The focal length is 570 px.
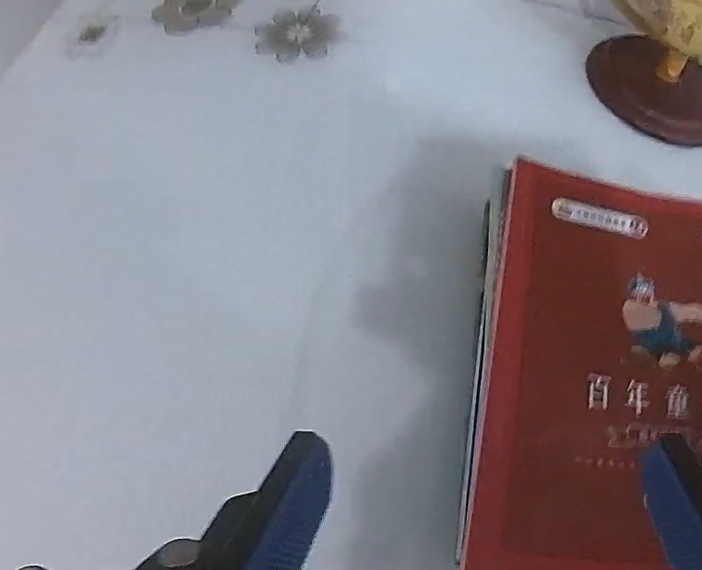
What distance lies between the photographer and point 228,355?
0.32m

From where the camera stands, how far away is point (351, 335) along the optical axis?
0.33 m

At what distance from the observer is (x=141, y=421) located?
30.3 centimetres

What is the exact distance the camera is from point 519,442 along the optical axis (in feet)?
0.76

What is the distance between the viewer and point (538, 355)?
0.821 feet

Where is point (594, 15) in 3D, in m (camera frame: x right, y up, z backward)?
(0.228, 0.273, -0.480)

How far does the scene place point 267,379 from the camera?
0.31 metres

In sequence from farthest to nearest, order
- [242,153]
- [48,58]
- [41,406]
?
[48,58], [242,153], [41,406]

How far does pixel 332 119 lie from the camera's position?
40.5 centimetres

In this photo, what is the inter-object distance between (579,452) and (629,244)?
0.12 meters

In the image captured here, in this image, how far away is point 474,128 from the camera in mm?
402

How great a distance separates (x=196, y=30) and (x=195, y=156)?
0.15 meters

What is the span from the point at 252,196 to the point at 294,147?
50 mm

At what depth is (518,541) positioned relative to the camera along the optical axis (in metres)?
0.21

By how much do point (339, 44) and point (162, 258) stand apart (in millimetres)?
232

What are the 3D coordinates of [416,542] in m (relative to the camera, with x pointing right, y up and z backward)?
(0.029, -0.133, -0.271)

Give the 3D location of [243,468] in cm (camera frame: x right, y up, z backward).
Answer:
(-6.1, -9.6, -29.1)

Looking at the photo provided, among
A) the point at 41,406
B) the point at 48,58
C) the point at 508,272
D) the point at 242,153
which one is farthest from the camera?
the point at 48,58

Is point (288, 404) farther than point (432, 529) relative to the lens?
Yes

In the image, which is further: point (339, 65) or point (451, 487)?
point (339, 65)

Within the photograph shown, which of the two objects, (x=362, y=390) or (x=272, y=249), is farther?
(x=272, y=249)

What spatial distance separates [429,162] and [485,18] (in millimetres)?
192

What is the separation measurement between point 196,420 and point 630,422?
0.743 ft
